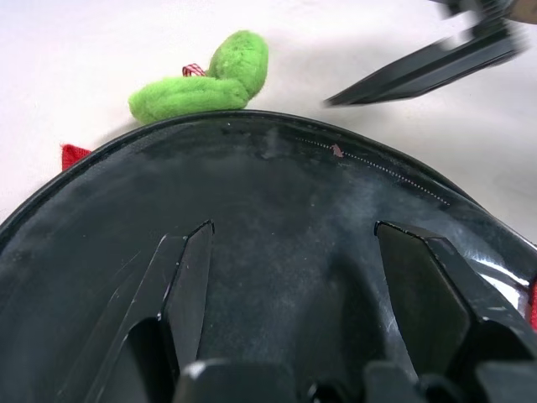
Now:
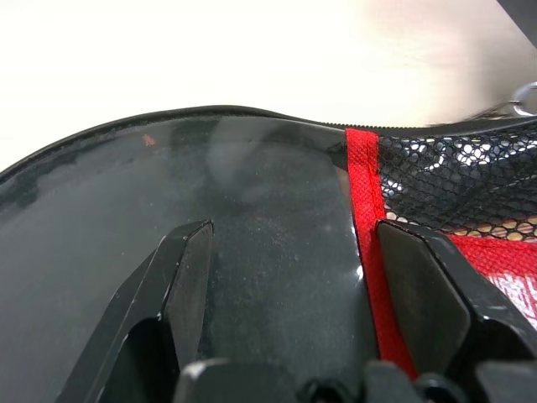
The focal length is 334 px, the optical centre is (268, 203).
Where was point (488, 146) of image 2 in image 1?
out of view
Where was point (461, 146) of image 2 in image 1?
out of view
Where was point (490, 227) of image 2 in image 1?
out of view
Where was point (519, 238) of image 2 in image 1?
out of view
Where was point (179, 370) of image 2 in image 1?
on the gripper
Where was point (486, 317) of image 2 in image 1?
on the gripper
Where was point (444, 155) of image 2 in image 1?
out of view
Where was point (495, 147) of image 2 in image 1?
out of view
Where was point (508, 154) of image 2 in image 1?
out of view
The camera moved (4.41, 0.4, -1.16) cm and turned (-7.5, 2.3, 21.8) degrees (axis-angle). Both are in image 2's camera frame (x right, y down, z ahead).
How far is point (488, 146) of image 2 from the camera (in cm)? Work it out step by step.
In image 1: out of view, so can't triangulate
Depth ~ 11.2 cm
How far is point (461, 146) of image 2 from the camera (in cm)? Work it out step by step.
In image 1: out of view, so can't triangulate
Depth ~ 11.2 cm
